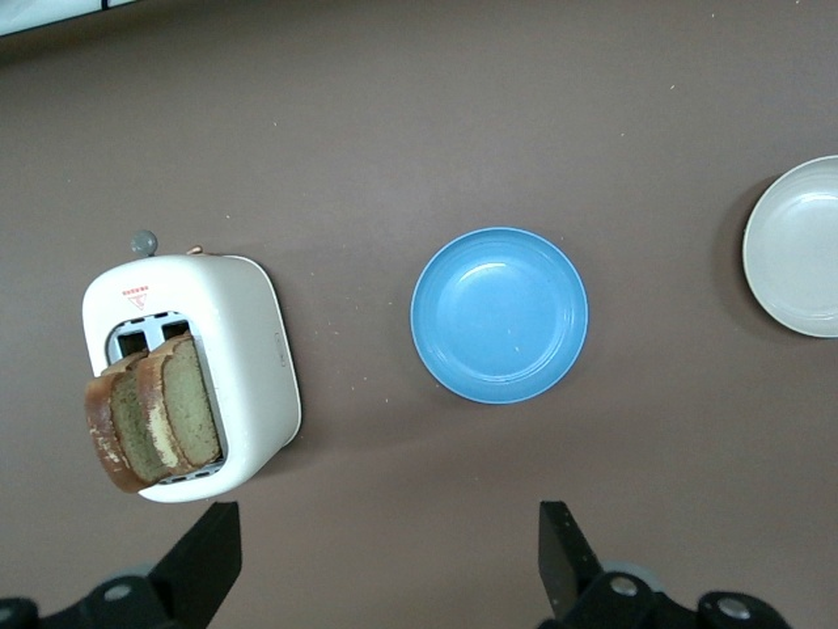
Prompt: I want to add a text label beside the white toaster on its side away from the gripper. Should it go to the right or left of the white toaster?
Response: left

Prompt: To line up the gripper with the white toaster, which way, left or right, should the white toaster be moved in the camera's view?
Response: right

